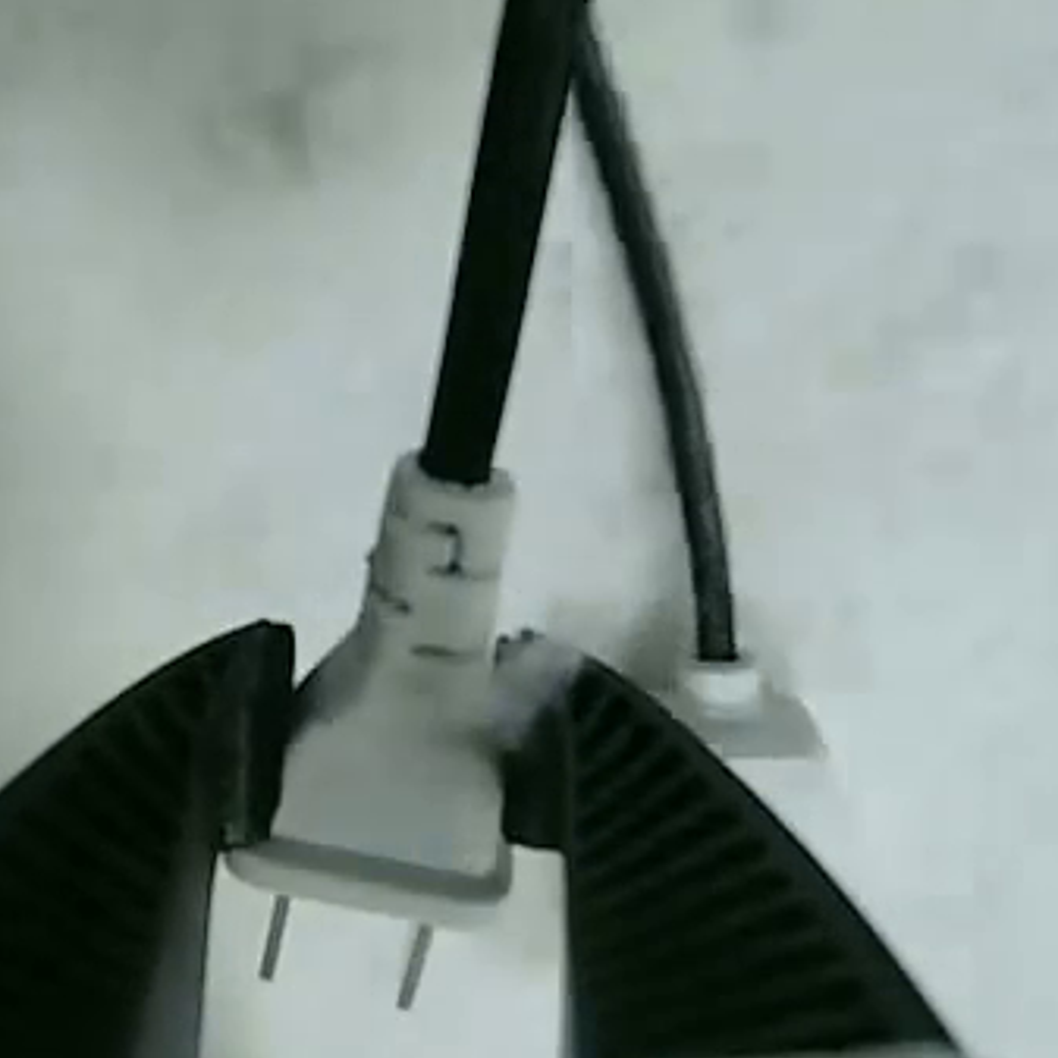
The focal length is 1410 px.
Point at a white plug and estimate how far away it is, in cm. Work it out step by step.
Pixel: (390, 824)
Edge pixels: (362, 908), (445, 486)
Apparent size = √((445 − 362)² + (908 − 486)²) = 430 px
Real size ≈ 3.8 cm
Distance = focal length × real size ÷ apparent size = 1410 × 3.8 ÷ 430 = 12.5 cm
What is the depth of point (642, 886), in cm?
10.1
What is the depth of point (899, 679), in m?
0.196
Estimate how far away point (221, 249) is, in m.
0.174
